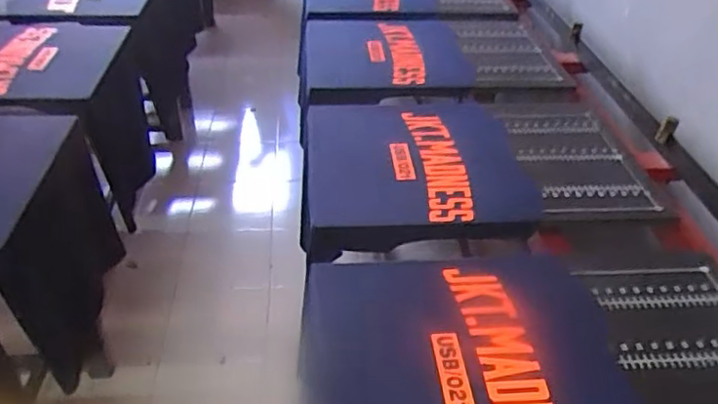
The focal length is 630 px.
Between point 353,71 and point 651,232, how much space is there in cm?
73.4

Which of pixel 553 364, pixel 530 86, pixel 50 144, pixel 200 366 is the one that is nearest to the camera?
pixel 553 364

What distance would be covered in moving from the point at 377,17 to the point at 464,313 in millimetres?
1000

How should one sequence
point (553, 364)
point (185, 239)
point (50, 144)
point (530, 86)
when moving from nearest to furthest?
1. point (553, 364)
2. point (50, 144)
3. point (530, 86)
4. point (185, 239)

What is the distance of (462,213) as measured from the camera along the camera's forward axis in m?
0.99

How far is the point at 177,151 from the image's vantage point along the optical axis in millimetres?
2473

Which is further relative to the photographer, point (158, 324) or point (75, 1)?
point (158, 324)

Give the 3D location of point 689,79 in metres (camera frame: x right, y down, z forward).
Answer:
(0.713, -0.264, 1.354)

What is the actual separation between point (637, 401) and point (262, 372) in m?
1.28

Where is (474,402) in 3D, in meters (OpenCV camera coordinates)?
(0.132, 0.229, 0.718)

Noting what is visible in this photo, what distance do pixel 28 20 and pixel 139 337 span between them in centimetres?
96.0

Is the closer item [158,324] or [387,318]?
[387,318]

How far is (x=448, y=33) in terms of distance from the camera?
151.2 cm

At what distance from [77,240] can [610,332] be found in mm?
993

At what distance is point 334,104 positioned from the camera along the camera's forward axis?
1248mm

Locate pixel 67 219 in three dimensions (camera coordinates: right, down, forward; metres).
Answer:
(-0.570, 0.033, 1.228)

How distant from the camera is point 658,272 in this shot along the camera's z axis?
2.952ft

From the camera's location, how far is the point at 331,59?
1.46 m

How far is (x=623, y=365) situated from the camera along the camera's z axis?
77.5 centimetres

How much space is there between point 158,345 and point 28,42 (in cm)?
96.2

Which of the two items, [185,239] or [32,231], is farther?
[185,239]

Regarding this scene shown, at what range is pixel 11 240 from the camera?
118.3 cm

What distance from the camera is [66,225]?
1231 millimetres
